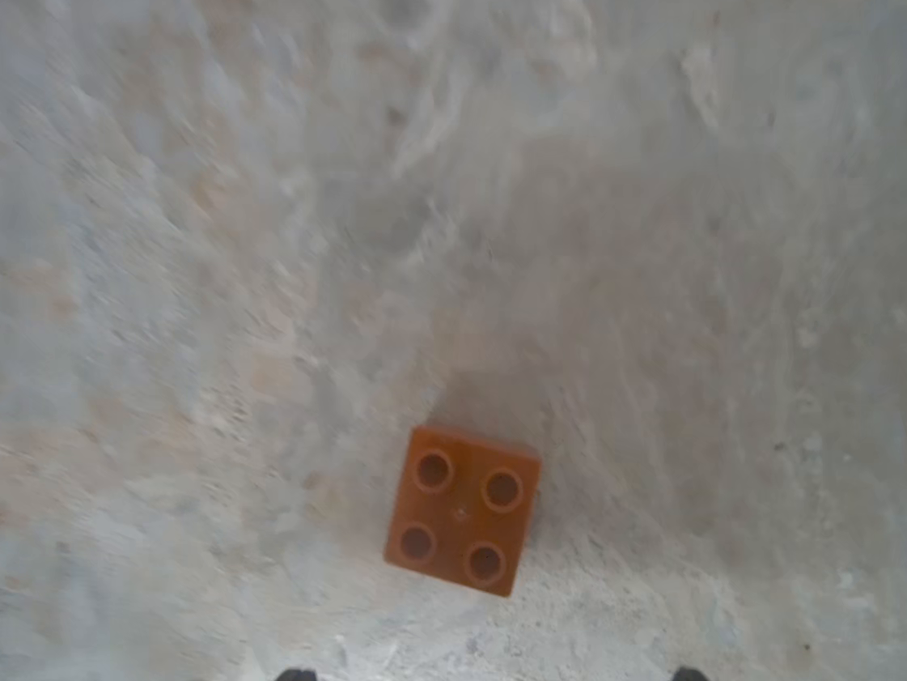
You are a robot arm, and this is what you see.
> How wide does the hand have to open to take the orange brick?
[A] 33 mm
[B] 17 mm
A
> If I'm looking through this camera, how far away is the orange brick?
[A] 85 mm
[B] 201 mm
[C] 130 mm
C
